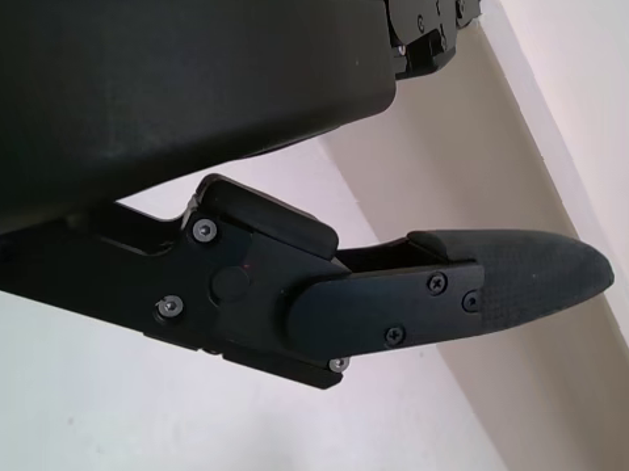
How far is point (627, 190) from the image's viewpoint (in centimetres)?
58.3

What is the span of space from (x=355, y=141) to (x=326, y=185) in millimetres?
60

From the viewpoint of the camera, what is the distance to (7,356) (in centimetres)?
20.7

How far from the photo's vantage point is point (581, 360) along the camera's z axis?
60.3cm

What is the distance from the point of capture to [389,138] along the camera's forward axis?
544 millimetres

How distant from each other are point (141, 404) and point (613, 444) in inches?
24.86

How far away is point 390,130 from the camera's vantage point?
544mm

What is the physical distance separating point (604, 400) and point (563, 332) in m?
0.11

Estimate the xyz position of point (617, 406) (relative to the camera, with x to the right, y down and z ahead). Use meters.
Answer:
(0.377, 0.213, 0.618)

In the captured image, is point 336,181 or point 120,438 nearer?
point 120,438

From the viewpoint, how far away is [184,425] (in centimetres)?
26.9

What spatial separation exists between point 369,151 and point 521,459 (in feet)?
1.43

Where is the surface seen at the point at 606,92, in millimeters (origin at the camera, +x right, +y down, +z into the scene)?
(329, -162, 552)

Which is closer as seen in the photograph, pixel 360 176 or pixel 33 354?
pixel 33 354

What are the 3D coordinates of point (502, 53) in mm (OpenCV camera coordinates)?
(182, -177, 482)

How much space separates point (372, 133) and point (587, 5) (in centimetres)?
27.3

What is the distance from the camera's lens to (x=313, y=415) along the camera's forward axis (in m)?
0.36

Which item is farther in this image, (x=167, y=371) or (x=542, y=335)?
(x=542, y=335)

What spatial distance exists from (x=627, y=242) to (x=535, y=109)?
0.23 m

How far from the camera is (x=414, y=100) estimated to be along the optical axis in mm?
531

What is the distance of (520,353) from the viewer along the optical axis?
0.60 m
